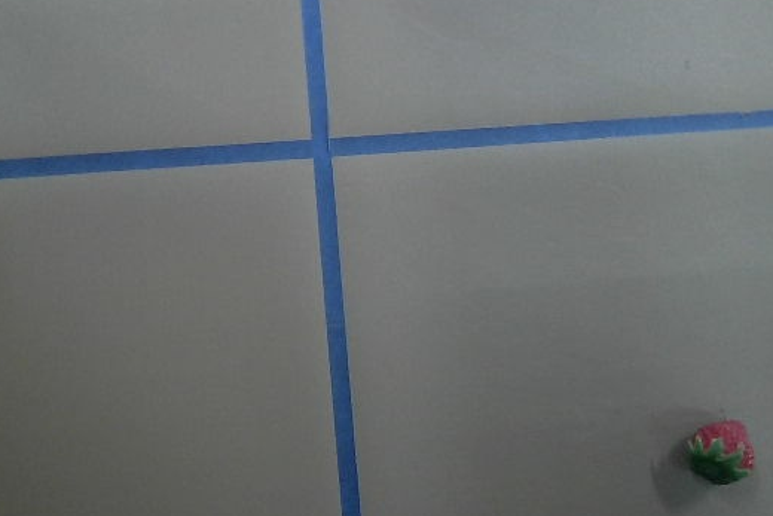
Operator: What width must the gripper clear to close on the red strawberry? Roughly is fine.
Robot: approximately 30 millimetres
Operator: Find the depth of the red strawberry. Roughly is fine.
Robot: approximately 347 millimetres
